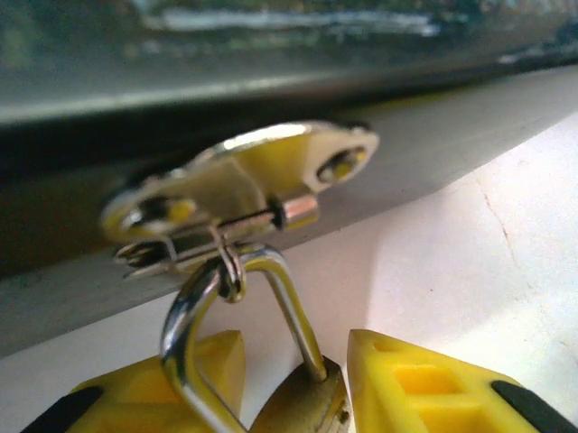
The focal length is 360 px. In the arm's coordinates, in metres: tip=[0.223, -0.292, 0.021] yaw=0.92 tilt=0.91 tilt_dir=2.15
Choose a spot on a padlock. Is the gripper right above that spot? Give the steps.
Padlock: at (310, 401)
Spot straight below the gripper: (295, 348)
Gap right in the image: about 0.003 m
Gap up in the image: about -0.013 m
Image right, in the arm's axes = (cos(yaw), sin(yaw)) = (cos(0.92), sin(0.92)) = (0.606, 0.796)
Image up, in the arm's axes = (-sin(yaw), cos(yaw)) = (-0.796, 0.606)
Move = gap right * image right + gap up * image up = 0.003 * (0.606, 0.796) + (-0.013) * (-0.796, 0.606) = (0.012, -0.005) m
New position = tip + move = (0.223, -0.292) + (0.012, -0.005) = (0.235, -0.297) m
Length of the move = sqrt(0.012^2 + (-0.005)^2) = 0.013 m
Lined up (within 0.02 m)? 0.013 < 0.02, so yes
